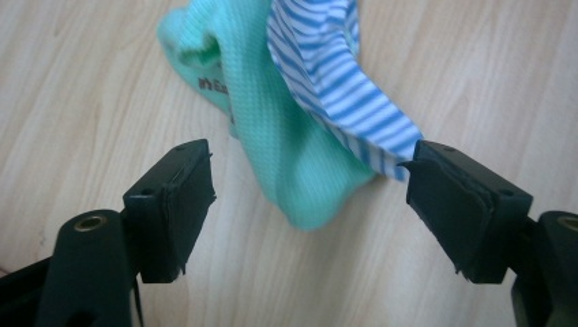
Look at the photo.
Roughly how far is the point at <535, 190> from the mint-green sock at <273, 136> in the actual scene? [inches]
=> 5.8 inches
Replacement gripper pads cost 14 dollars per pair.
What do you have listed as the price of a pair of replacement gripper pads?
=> 14 dollars
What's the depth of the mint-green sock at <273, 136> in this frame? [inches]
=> 5.4 inches
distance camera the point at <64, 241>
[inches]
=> 2.4 inches
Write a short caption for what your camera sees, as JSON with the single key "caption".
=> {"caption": "Mint-green and blue-striped fabric lying between two black gripper fingers"}
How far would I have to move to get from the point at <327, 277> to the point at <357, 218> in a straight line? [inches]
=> 1.5 inches
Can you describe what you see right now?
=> I see a bunched piece of textured mint-green fabric with blue-and-white striped cloth on a light wood-grain surface, with my black gripper fingers on either side.
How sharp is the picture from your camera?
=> It is a little soft and blurry overall.
